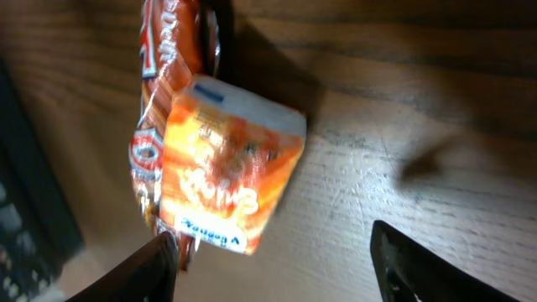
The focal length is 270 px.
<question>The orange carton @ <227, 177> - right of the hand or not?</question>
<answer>Nope.</answer>
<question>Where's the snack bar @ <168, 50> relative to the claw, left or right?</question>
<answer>Left, I think.</answer>
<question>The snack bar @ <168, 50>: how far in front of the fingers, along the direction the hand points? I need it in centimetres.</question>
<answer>About 3.9 centimetres along the axis.</answer>
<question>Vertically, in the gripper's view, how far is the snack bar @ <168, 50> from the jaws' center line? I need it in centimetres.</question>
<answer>Roughly 6.2 centimetres up.</answer>
